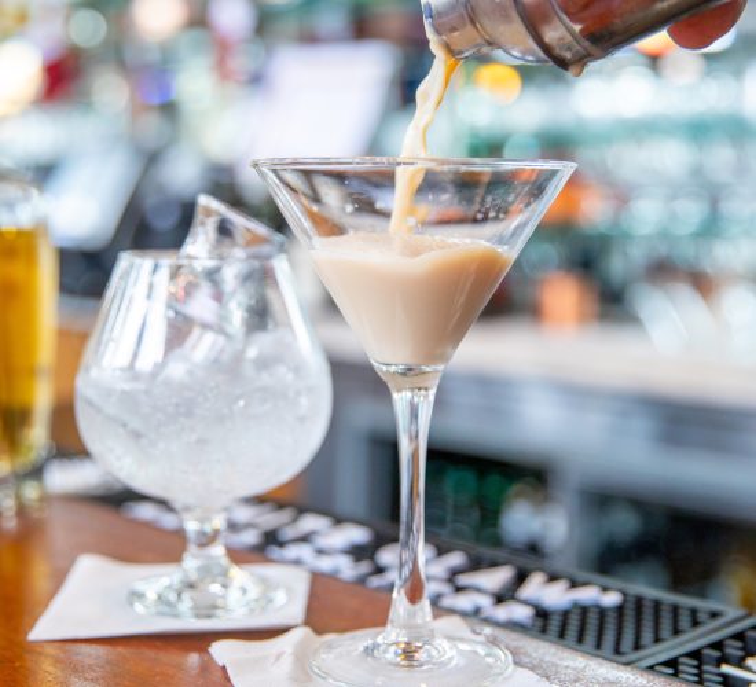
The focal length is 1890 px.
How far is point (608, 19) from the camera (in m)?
0.670
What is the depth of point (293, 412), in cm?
72.4
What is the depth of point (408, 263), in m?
0.648
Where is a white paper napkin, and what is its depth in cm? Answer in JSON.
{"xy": [117, 617], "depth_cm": 70.3}
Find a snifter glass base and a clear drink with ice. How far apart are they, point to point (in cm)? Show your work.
Snifter glass base: pixel (205, 595), depth ~ 72.0 cm
Clear drink with ice: pixel (204, 395), depth ~ 71.3 cm
Offset in the image plane ~ 7.7 cm
Depth offset = 72.0 - 71.3 = 0.7 cm
Total distance = sqrt(offset in the image plane**2 + depth offset**2) = sqrt(7.7**2 + 0.7**2) = 7.7 cm
